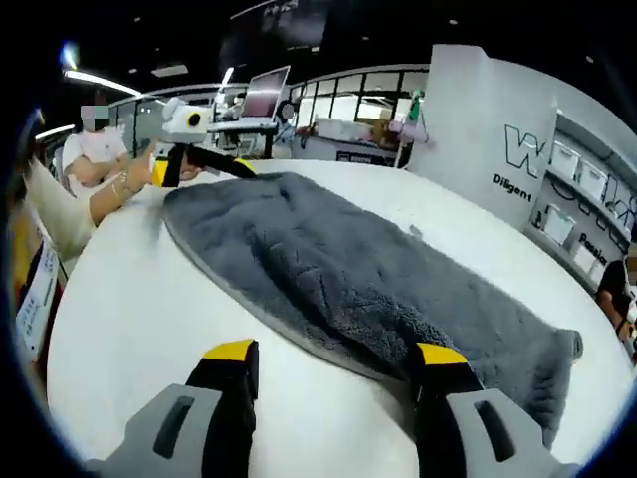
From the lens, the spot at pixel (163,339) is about 10.7 centimetres away.
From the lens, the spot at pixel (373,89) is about 340.1 centimetres away.
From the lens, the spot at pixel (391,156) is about 249.5 centimetres away.
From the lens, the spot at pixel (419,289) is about 19.9 centimetres away.
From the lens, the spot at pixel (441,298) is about 19.4 centimetres away.
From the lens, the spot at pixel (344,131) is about 213.1 centimetres away.
